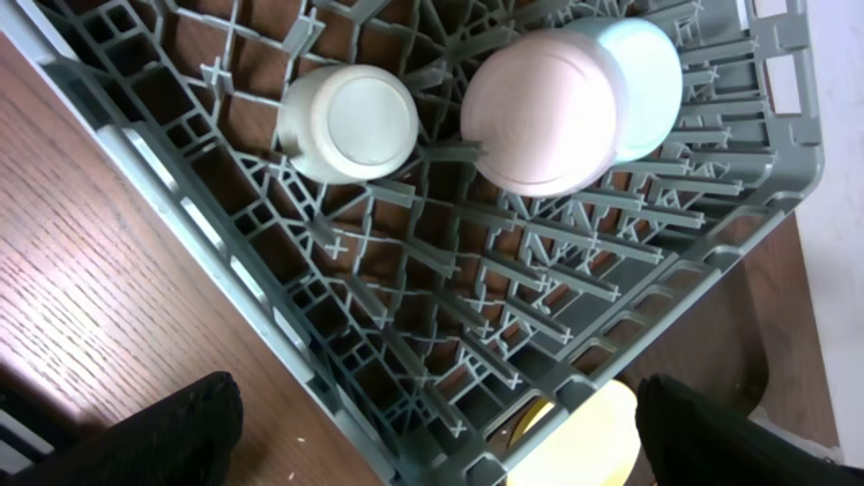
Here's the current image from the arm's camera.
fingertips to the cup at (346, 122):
6.6in
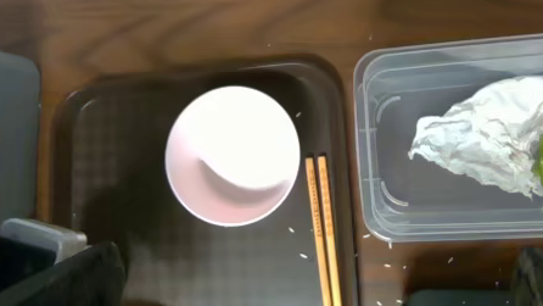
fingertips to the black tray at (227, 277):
12.1in
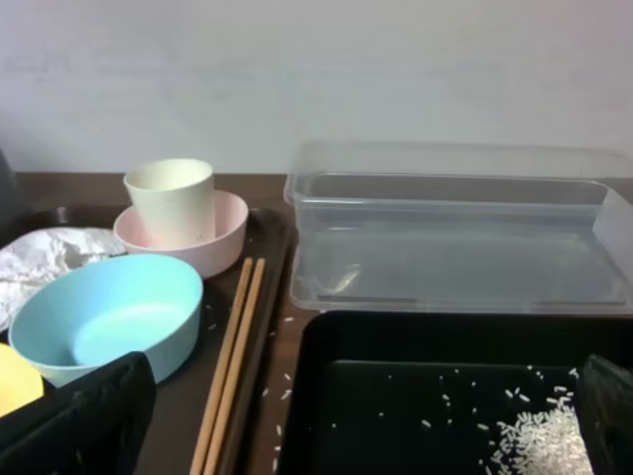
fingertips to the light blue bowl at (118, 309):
12.4in
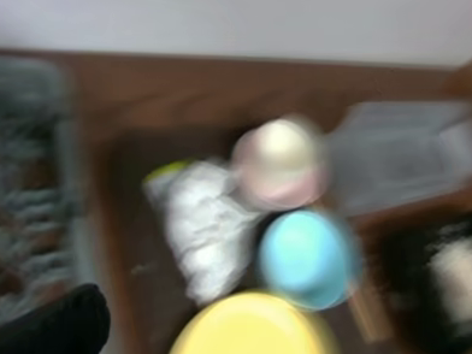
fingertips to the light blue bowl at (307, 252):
17.2in
